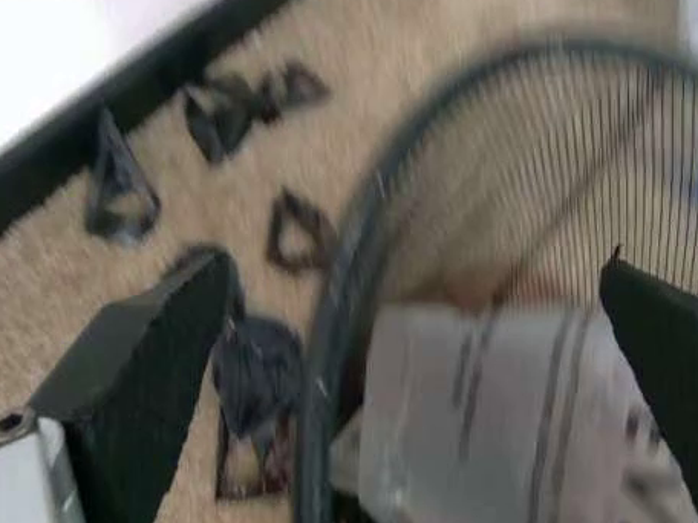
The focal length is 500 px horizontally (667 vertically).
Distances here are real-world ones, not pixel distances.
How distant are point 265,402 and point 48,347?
0.150 metres

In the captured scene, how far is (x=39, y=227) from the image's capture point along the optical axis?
370 millimetres

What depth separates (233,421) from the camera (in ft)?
1.156

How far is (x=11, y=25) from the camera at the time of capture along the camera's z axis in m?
0.293

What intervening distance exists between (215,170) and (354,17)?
0.197 m

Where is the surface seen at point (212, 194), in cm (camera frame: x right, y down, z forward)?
(-11.1, -4.0, 41.1)

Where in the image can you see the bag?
[496, 439]

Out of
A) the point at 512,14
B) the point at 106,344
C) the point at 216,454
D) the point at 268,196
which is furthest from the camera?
the point at 512,14

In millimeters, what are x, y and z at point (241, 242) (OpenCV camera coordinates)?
(-86, -11, 403)

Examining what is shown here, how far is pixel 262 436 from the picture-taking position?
1.160 ft

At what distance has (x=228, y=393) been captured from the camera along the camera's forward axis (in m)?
0.356

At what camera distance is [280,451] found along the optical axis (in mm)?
353

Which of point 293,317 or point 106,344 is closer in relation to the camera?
point 106,344

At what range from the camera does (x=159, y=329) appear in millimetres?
95

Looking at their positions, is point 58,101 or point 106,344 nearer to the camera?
point 106,344

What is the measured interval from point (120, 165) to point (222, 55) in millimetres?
123

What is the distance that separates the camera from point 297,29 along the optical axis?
1.595 ft

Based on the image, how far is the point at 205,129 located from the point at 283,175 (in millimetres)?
71
